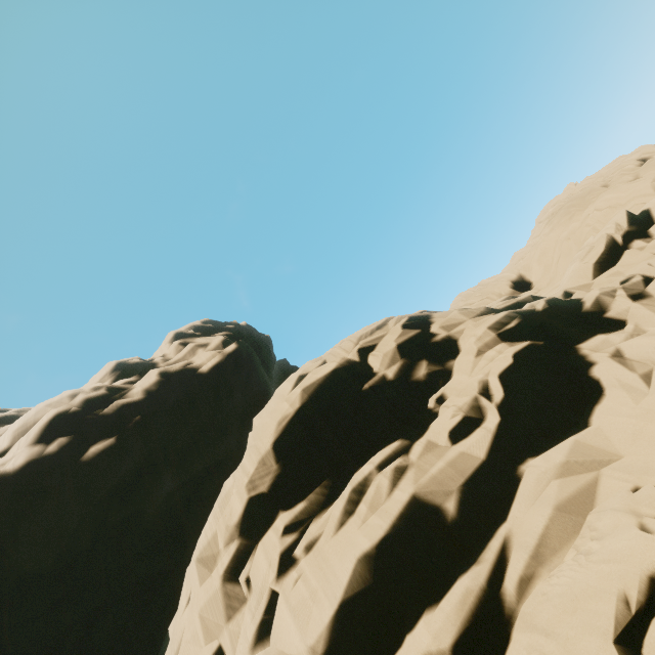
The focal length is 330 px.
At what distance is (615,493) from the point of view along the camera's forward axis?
299 inches

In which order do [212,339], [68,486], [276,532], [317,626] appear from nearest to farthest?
[317,626] → [276,532] → [68,486] → [212,339]

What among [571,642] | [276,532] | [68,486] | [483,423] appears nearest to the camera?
[571,642]

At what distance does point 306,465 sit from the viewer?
1174cm

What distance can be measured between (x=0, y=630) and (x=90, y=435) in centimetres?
1080

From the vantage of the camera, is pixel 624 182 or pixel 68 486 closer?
pixel 68 486

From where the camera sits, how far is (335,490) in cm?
1095

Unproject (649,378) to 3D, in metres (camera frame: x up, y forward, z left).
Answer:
(-1.60, 10.32, -10.14)

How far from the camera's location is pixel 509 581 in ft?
23.6

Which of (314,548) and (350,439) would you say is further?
(350,439)

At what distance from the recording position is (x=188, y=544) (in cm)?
2198

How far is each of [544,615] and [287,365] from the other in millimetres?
54469

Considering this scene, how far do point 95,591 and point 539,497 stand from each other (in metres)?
24.0

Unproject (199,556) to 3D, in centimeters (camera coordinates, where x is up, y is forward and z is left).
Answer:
(-791, 1133, 444)

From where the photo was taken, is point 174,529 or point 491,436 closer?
point 491,436

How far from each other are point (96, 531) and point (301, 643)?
1979cm

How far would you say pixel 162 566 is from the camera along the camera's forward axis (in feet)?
68.0

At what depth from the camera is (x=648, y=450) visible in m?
8.48

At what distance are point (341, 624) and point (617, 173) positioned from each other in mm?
35042

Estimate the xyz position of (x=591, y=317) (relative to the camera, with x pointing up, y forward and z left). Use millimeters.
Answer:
(403, 13562, -10914)

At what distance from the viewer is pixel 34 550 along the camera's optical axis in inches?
760

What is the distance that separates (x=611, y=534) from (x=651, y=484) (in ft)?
7.12

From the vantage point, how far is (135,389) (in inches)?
1113
